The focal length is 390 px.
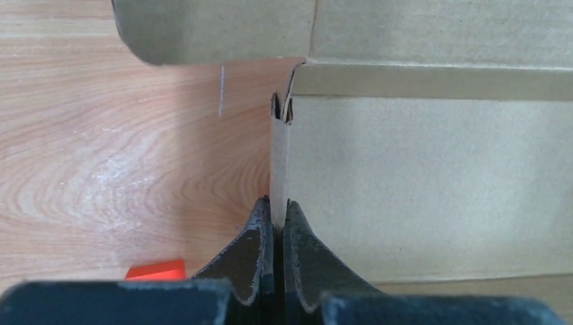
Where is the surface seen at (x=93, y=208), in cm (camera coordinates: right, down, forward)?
(-8.5, 2.0, 16.9)

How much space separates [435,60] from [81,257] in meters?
0.162

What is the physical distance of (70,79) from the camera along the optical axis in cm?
16.4

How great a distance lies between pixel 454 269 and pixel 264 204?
10.8 cm

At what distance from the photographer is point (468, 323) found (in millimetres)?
33

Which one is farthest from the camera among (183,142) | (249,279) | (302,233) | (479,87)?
(183,142)

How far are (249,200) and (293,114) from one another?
52mm

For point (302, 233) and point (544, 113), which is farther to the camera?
point (544, 113)

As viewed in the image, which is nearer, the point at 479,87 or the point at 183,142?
the point at 479,87

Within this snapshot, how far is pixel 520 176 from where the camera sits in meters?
0.178

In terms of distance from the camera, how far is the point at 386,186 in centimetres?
17.1

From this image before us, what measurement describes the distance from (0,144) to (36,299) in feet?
0.524

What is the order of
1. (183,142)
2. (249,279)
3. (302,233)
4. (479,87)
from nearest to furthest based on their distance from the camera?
(249,279)
(302,233)
(479,87)
(183,142)

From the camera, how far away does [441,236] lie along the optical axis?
182 millimetres

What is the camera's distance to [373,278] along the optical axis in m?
0.183

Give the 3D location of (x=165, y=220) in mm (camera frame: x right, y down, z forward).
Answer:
(-55, 27, 177)

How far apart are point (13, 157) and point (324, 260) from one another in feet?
0.470

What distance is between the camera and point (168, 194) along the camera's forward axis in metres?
0.177

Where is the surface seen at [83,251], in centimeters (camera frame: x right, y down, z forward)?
(-8.9, 3.9, 16.9)

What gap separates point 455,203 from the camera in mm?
178

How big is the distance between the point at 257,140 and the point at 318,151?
0.036m

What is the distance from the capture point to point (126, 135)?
0.171 metres

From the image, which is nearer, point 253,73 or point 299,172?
point 299,172
